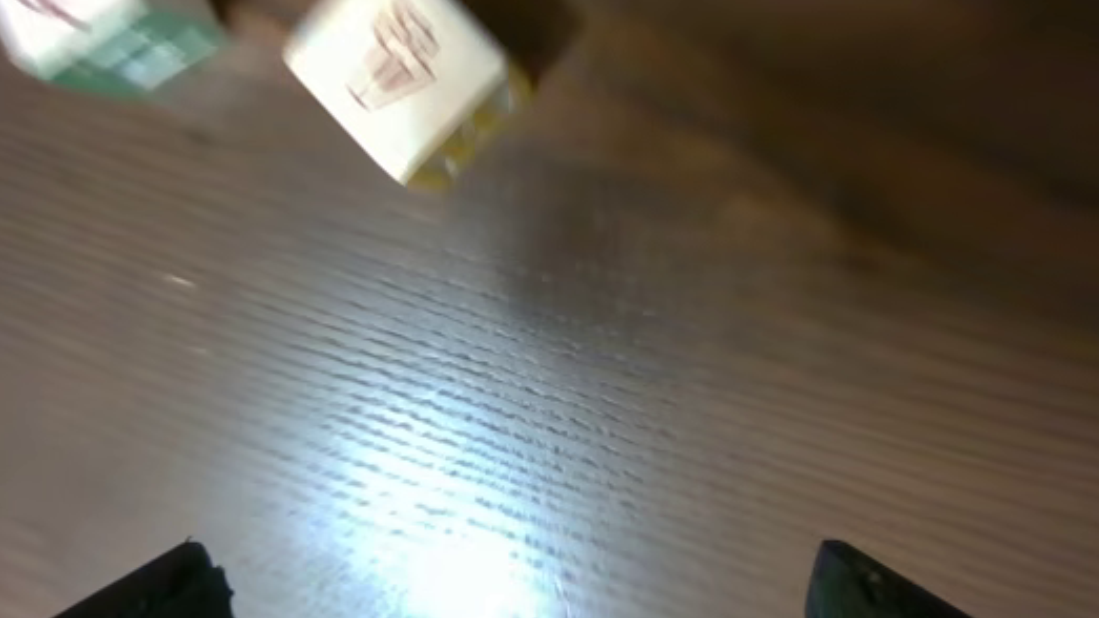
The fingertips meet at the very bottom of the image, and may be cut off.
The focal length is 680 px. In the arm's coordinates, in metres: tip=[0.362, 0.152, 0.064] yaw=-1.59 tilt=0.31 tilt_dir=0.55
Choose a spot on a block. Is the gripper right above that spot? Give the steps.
Block: at (104, 34)
Going straight down, the gripper lands at: (555, 446)
Gap right in the image ≈ -0.089 m
Gap up in the image ≈ 0.090 m
Image right, in the arm's axes = (cos(yaw), sin(yaw)) = (cos(-1.59), sin(-1.59)) = (-0.019, -1.000)
Image up, in the arm's axes = (-sin(yaw), cos(yaw)) = (1.000, -0.019)
Move = gap right * image right + gap up * image up = -0.089 * (-0.019, -1.000) + 0.090 * (1.000, -0.019) = (0.092, 0.087) m
Target = tip + move = (0.362, 0.152) + (0.092, 0.087) = (0.454, 0.239) m
Length of the move = sqrt(0.092^2 + 0.087^2) = 0.127 m
Lined up (within 0.02 m)? 0.127 >= 0.02, so no
